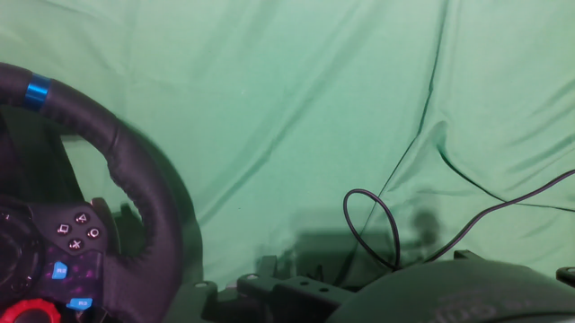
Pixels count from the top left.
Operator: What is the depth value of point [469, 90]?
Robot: 41.6 cm.
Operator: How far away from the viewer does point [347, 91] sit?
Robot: 41.8 cm.
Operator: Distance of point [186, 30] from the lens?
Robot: 41.4 cm.
